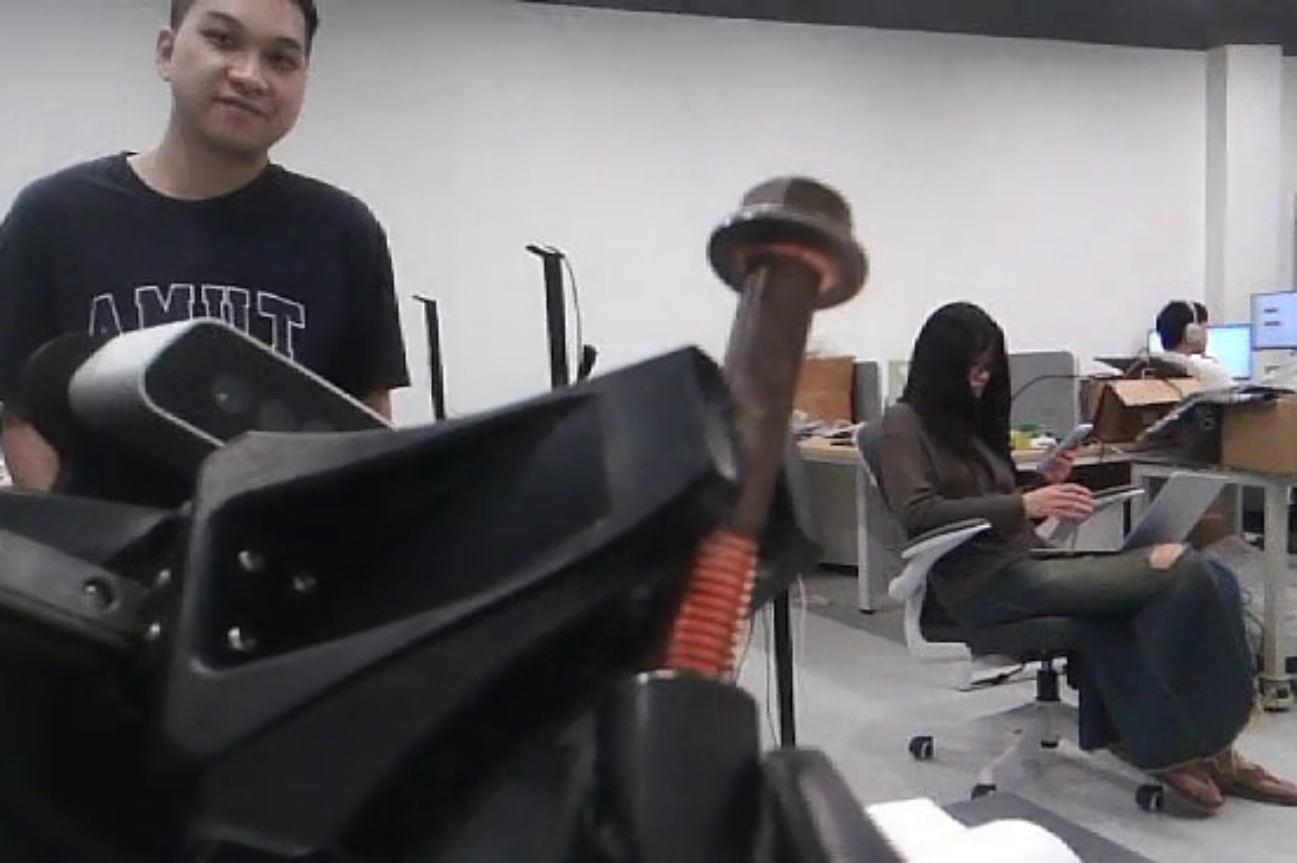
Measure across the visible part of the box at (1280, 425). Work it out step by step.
Real span ~ 21.3 cm
Opposite edges: (1280, 399), (1280, 474)
Apparent span = 474 - 399 = 75 px
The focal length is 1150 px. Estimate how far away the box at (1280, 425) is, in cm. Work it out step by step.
Depth = focal length * real span / apparent span = 1150 * 21.3 / 75 = 326.6 cm
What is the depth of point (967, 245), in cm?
537.5
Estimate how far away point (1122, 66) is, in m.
5.58
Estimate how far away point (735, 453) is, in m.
0.13
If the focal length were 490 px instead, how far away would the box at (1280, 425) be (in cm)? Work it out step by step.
Depth = focal length * real span / apparent span = 490 * 21.3 / 75 = 139.2 cm
